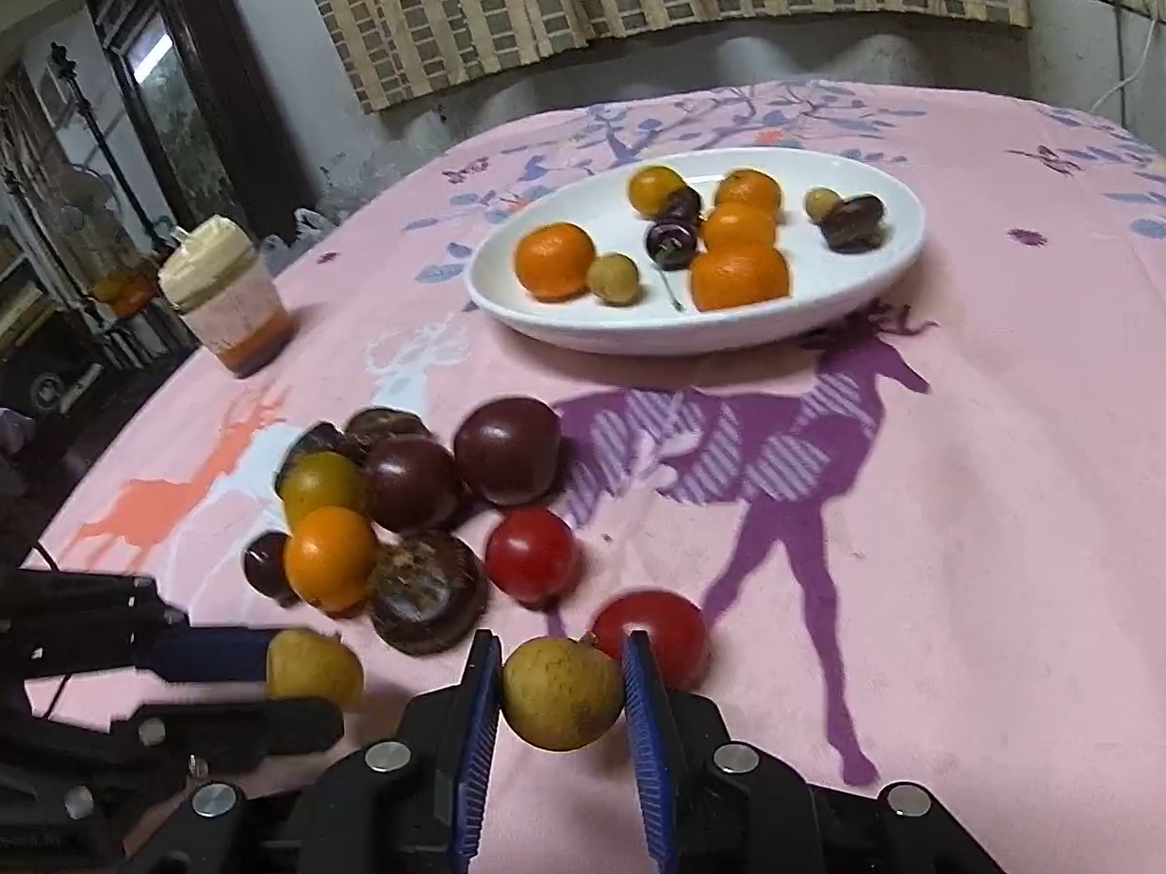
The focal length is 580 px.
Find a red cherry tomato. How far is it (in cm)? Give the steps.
Location: (675, 623)
Edge pixels: (604, 606), (703, 655)
Apparent size = √((703 - 604)² + (655 - 606)²) = 110 px
Real size ≈ 2.9 cm
Depth = focal length · real size / apparent size = 580 · 2.9 / 110 = 15.3 cm
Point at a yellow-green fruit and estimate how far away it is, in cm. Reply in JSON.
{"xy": [559, 687], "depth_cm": 11.1}
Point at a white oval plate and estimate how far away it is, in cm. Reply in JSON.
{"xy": [569, 330], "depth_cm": 22.5}
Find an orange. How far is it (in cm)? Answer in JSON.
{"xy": [554, 258], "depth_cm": 28.2}
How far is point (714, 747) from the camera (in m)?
0.084
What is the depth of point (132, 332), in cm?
247.1
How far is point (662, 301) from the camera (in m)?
0.272
